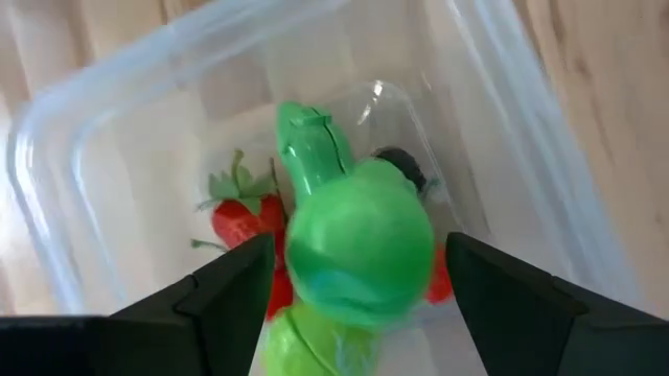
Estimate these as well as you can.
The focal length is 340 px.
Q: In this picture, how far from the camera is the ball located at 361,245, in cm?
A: 10.5 cm.
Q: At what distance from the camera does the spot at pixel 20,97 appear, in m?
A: 0.189 m.
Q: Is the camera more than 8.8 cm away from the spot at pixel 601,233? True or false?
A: True.
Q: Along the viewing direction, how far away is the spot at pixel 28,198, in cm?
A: 19.0 cm.
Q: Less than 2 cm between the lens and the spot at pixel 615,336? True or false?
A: False.
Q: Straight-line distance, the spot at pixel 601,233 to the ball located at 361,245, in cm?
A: 12.9 cm.
